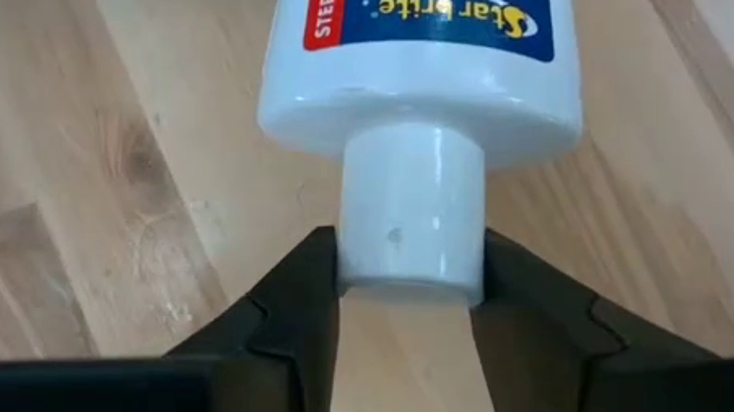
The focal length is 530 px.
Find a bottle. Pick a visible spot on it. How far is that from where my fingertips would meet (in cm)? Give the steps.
Where the fingertips would meet: pixel (408, 255), depth ≈ 11.0 cm
Bottle: pixel (423, 77), depth ≈ 9.2 cm
Ahead = object depth − fingertip depth = 9.2 − 11.0 = -1.8 cm
Right of the fingertips ≈ 0.1 cm
Down from the fingertips ≈ -3.4 cm
Distance = √(ahead² + right² + down²) = √((-1.8)² + 0.1² + (-3.4)²) = 3.8 cm
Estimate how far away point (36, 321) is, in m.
0.166
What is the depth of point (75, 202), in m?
0.171
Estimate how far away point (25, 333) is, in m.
0.166
